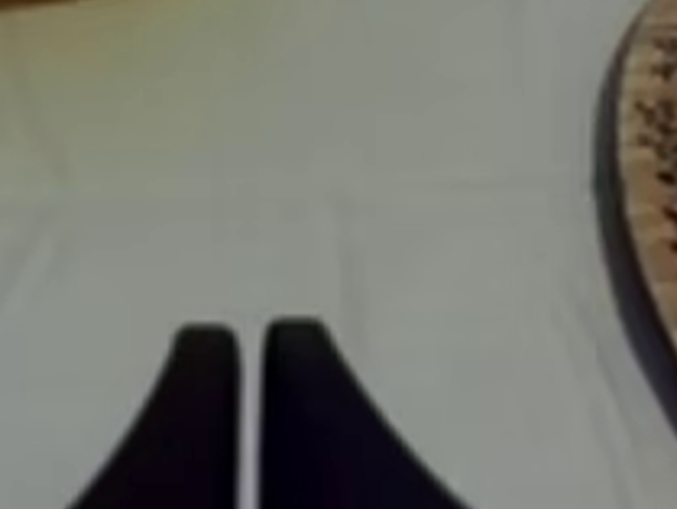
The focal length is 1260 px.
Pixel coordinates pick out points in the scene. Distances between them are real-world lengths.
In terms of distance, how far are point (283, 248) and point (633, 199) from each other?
0.10m

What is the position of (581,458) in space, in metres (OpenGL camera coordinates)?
(0.064, -0.054, -0.321)

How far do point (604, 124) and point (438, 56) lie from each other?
0.193ft

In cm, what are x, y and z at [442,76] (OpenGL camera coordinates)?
(3.4, 5.7, -40.3)

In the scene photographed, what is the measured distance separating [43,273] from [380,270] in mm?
93

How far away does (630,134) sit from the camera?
380mm

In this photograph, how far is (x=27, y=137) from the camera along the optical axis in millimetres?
364

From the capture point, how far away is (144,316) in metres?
0.33

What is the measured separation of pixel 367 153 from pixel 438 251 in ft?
0.13

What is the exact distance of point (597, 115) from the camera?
0.40 m

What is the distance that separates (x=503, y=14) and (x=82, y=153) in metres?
0.15

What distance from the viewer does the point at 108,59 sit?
0.39 metres

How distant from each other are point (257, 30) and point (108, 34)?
4.9 cm

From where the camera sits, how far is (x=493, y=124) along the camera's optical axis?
39.1 centimetres

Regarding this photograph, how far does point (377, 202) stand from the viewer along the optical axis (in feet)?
1.21

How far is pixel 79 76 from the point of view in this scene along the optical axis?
383 millimetres

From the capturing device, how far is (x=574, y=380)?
13.25 inches

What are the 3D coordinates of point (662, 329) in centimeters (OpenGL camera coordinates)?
(9.2, -2.2, -34.8)
